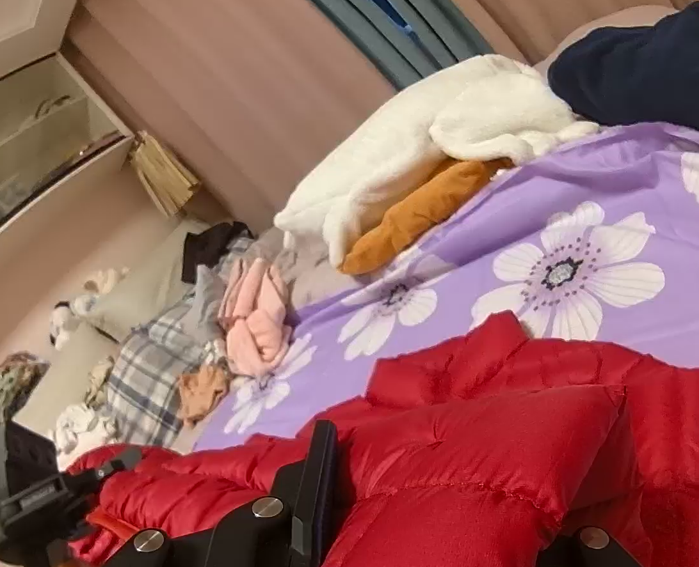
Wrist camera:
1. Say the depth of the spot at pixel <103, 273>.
1492 mm
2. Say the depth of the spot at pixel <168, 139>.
1687 mm
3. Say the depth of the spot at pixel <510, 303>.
417 mm
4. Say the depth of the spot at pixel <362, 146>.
647 mm
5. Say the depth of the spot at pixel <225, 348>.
872 mm
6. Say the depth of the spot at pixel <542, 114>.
483 mm
